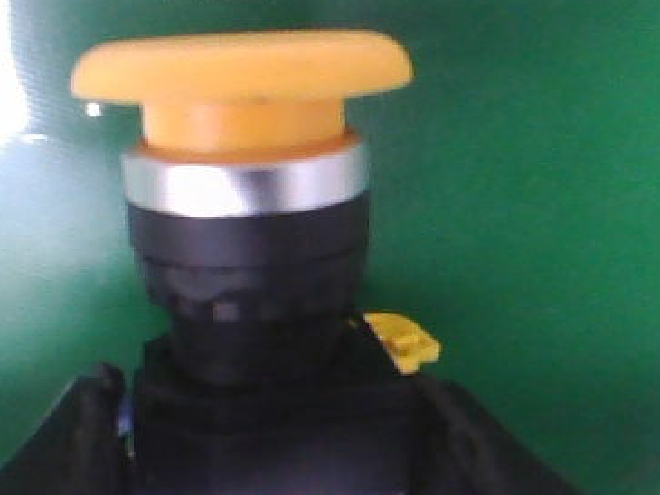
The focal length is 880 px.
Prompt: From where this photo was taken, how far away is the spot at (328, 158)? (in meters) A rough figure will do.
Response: 0.10 meters

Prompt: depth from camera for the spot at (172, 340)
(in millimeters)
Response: 113 millimeters

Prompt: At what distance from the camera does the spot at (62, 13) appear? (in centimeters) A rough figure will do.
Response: 13 centimeters

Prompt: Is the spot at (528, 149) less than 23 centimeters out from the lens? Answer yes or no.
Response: yes

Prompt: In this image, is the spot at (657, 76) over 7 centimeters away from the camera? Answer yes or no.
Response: yes

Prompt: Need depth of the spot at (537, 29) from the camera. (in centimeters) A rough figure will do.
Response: 13 centimeters

